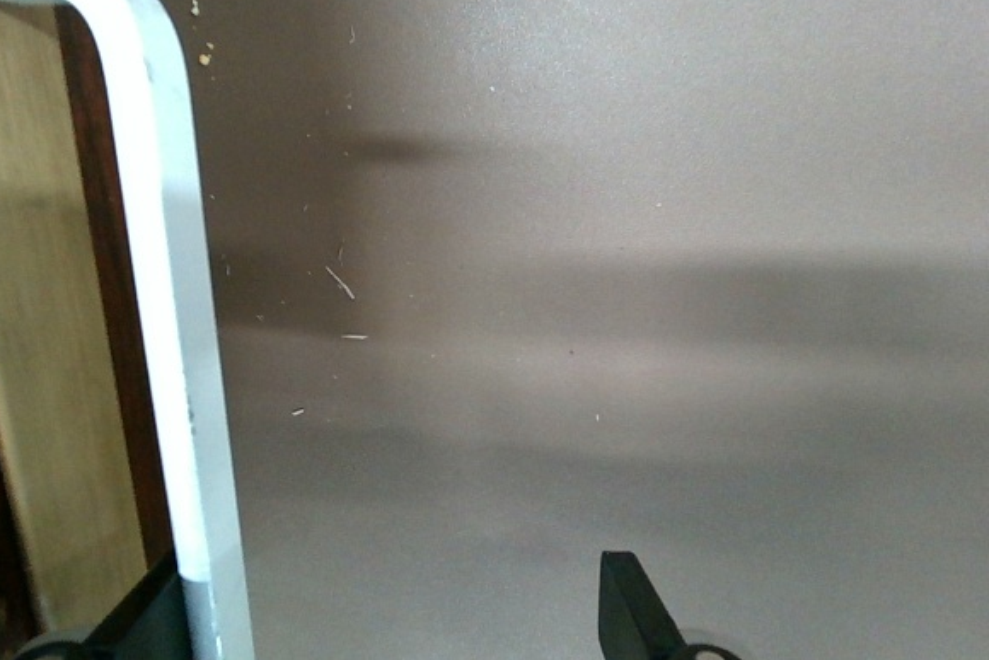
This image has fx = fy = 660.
Estimate the distance between the fingertips and the bar located at (173, 328). (in inches) Roughly is fine.
3in in a straight line.
